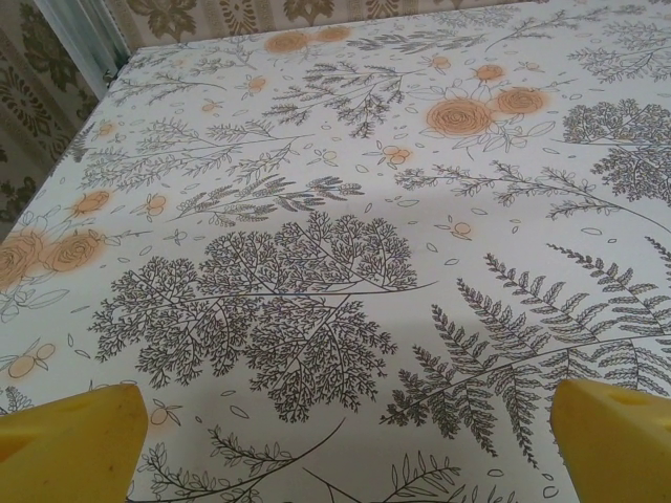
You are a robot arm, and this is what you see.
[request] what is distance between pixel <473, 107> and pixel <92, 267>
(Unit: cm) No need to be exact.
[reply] 25 cm.
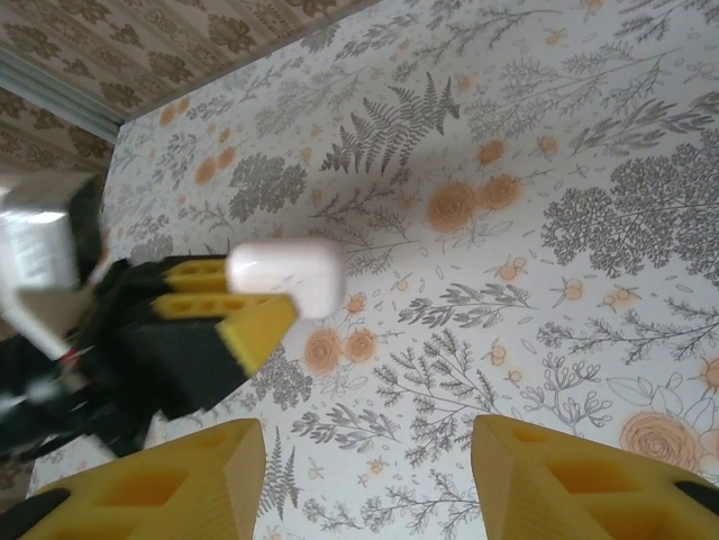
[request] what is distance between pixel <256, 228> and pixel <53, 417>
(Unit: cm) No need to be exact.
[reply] 32 cm.
